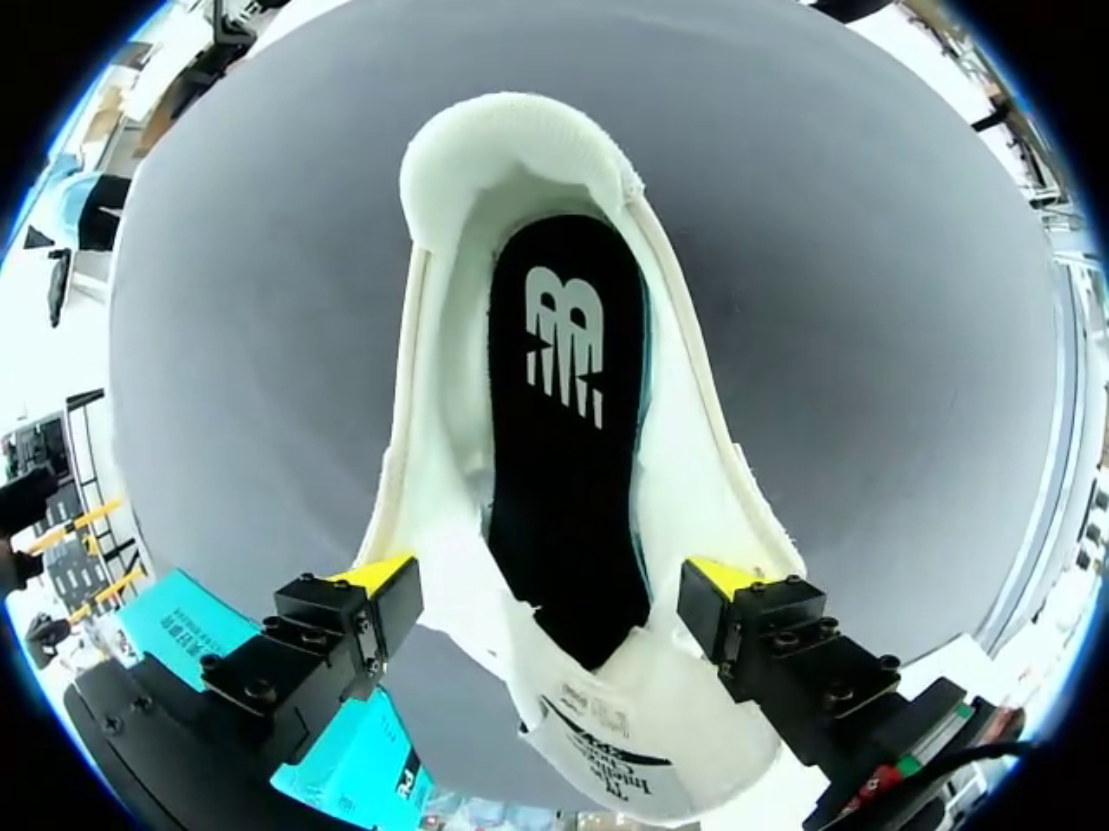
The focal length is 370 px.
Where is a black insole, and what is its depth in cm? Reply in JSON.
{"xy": [567, 302], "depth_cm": 12.9}
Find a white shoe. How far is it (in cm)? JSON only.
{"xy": [557, 376], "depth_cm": 13.8}
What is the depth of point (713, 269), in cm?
15.9
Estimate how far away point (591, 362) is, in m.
0.132
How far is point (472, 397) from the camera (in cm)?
14.1
